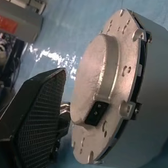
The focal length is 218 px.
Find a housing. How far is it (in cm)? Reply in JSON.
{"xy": [160, 83], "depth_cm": 10.1}
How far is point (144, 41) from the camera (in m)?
0.105
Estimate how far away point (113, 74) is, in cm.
11.1
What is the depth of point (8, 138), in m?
0.058
